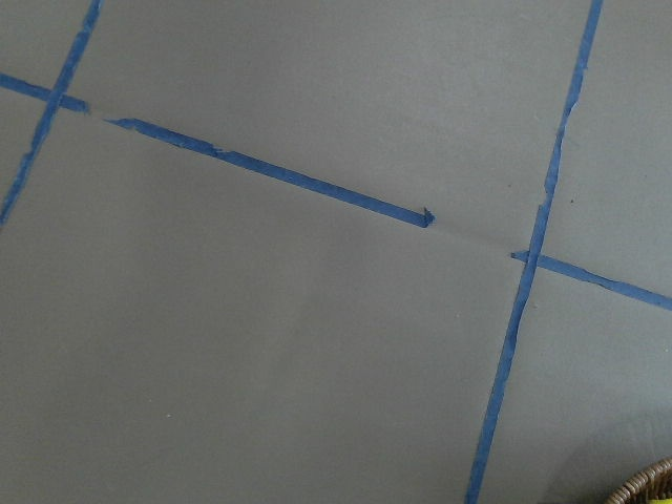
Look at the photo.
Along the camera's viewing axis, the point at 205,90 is 385 mm out.
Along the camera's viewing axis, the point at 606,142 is 413 mm out.
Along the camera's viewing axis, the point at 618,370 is 387 mm out.
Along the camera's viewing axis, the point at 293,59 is 395 mm out.
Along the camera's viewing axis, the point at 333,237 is 379 mm out.
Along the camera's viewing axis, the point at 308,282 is 372 mm out.
